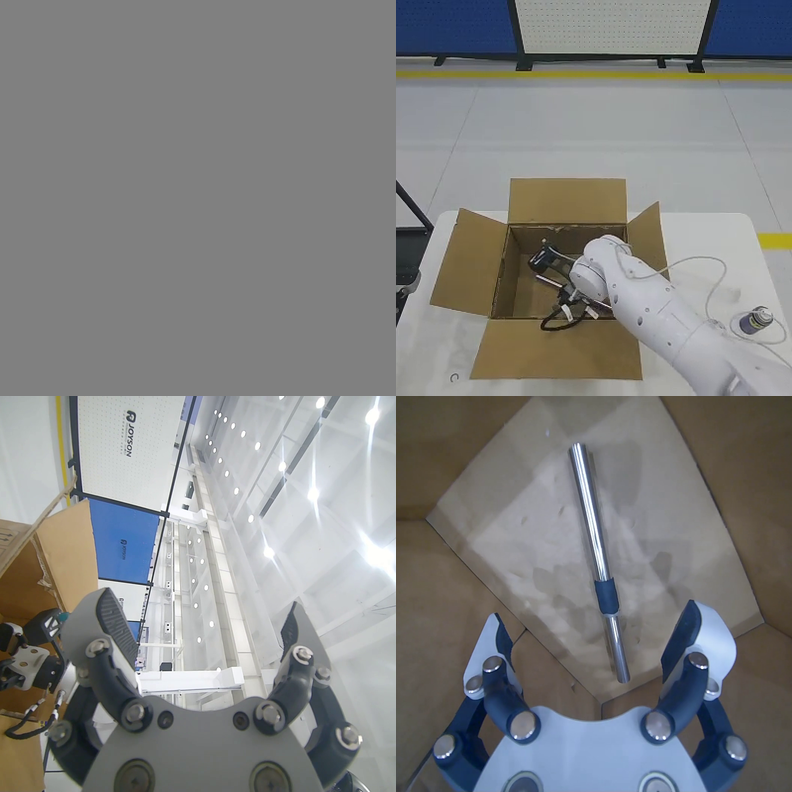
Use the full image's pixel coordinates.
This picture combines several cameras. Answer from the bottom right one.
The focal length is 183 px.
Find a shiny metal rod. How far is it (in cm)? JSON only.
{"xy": [595, 546], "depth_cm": 15.3}
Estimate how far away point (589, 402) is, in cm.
12.8
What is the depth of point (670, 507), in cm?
15.2
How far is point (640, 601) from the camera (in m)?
0.183
